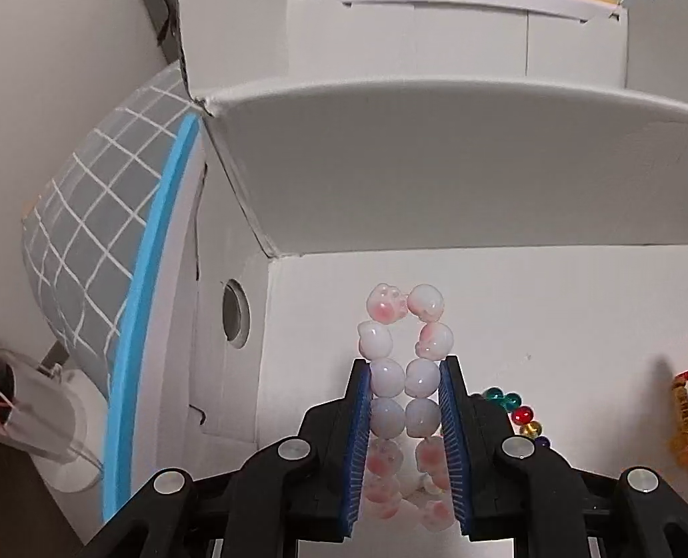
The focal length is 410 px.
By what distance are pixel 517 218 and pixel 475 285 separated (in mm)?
46

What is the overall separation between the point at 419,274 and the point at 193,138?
148 millimetres

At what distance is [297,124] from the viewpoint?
0.163 m

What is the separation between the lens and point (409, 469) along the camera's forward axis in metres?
0.114

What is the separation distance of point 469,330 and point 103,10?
2.679ft

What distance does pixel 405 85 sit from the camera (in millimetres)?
146

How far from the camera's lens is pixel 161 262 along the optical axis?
12.6 centimetres

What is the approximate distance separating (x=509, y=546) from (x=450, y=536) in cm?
3.1

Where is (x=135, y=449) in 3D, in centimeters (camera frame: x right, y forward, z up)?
(-6.1, 9.9, -4.8)

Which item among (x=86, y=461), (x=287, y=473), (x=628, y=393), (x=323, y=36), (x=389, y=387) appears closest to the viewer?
(x=287, y=473)

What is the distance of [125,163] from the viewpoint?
1.035ft

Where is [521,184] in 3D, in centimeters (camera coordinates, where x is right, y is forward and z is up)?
(8.9, 19.1, 4.9)

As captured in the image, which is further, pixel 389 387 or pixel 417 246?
pixel 417 246

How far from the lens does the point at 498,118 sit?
155 mm

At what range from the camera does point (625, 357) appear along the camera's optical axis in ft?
0.641

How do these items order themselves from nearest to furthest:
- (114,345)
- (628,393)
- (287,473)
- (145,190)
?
(287,473), (628,393), (114,345), (145,190)

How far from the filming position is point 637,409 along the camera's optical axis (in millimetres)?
180

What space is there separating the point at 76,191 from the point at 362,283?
286 millimetres

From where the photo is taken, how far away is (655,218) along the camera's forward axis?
0.203 metres

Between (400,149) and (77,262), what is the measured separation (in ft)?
0.884

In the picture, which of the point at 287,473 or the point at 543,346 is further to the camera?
the point at 543,346

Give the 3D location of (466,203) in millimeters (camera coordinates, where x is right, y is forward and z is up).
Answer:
(64, 206, 40)

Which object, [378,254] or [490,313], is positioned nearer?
[490,313]
